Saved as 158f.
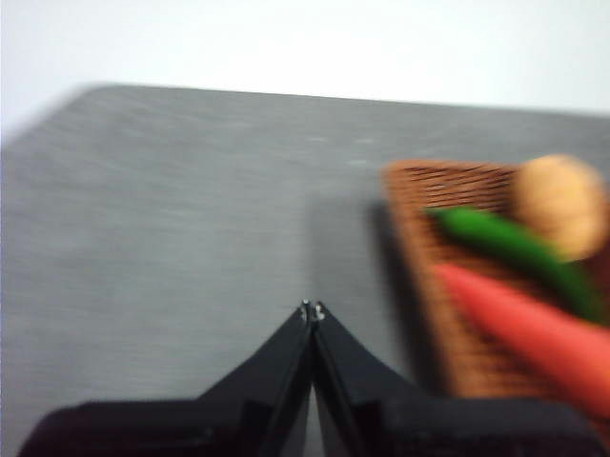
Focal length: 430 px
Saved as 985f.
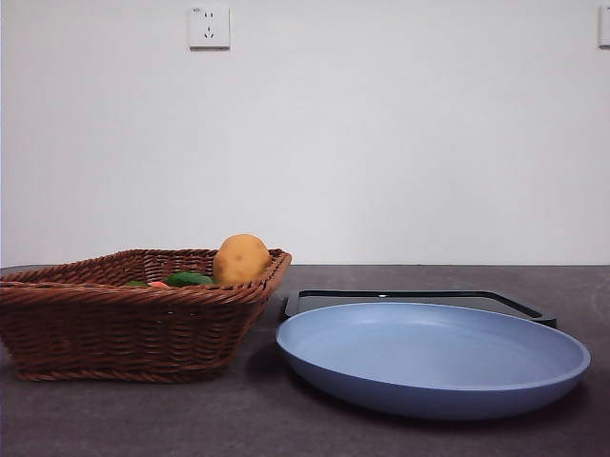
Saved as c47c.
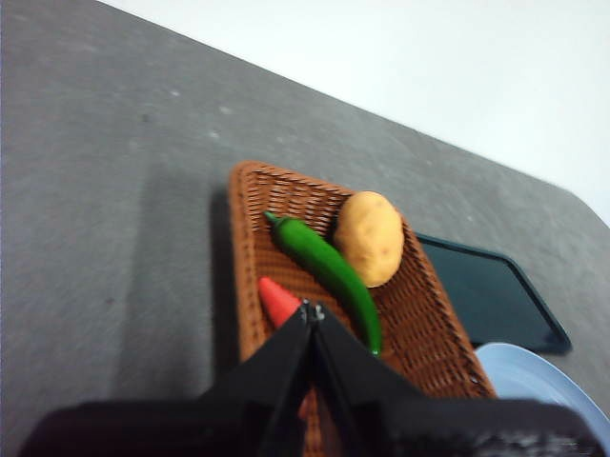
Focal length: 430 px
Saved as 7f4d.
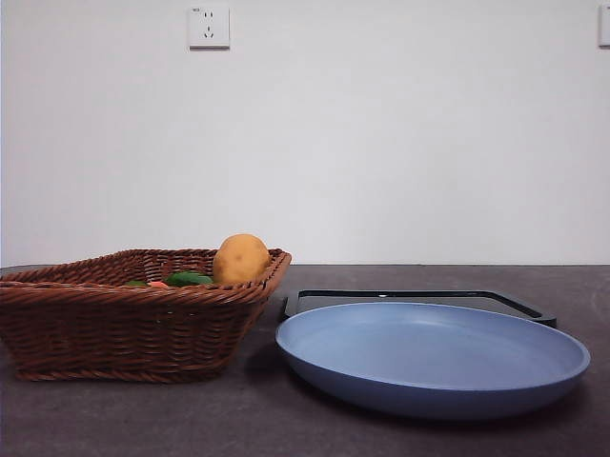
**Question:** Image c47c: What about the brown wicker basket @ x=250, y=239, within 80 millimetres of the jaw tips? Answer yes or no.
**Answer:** no

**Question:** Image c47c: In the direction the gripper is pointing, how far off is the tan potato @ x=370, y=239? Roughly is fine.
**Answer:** 245 millimetres

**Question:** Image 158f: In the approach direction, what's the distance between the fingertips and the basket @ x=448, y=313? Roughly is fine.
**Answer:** 84 millimetres

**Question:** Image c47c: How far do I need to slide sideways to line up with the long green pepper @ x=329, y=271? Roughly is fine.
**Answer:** 15 millimetres right

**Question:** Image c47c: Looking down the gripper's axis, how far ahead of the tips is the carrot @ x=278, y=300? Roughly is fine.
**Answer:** 175 millimetres

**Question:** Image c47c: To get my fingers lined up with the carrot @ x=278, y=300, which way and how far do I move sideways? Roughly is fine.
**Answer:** 26 millimetres left

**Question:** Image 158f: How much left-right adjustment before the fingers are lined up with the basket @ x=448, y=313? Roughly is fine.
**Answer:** 72 millimetres right

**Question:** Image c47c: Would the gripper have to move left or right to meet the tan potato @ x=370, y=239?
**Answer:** right

